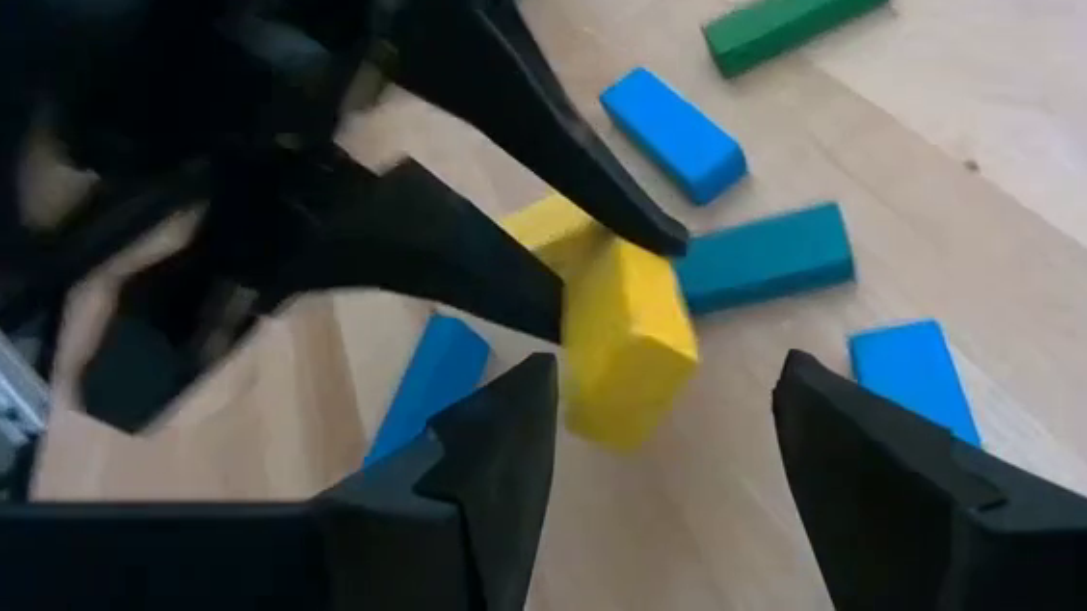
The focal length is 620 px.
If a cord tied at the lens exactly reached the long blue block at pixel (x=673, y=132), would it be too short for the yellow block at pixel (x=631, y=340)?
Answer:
no
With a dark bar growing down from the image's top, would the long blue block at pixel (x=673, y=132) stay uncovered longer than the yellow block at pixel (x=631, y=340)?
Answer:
no
